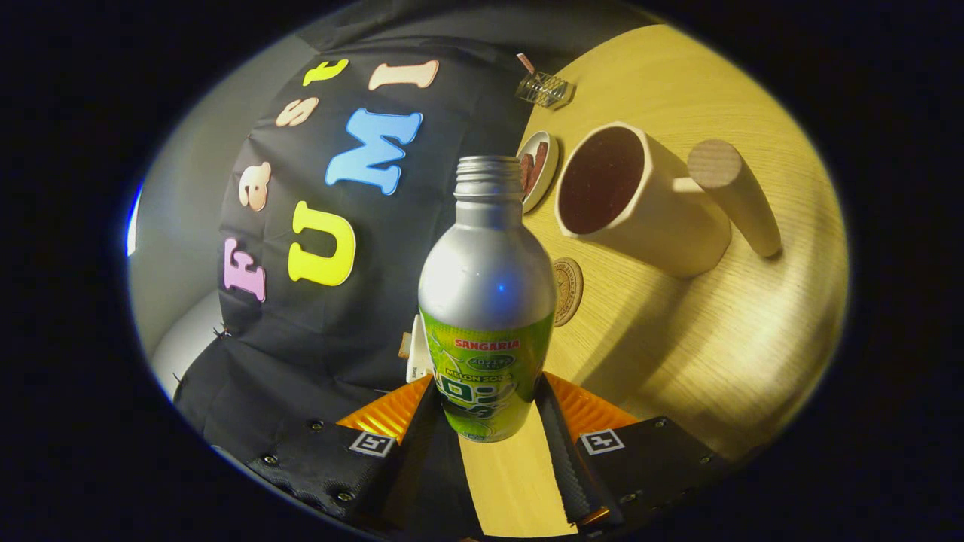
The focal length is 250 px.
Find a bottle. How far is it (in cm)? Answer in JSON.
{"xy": [487, 301], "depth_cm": 8.4}
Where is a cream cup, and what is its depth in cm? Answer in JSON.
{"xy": [640, 199], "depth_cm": 8.4}
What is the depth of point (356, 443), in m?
0.060
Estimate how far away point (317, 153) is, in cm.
62.4
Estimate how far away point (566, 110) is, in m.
0.404
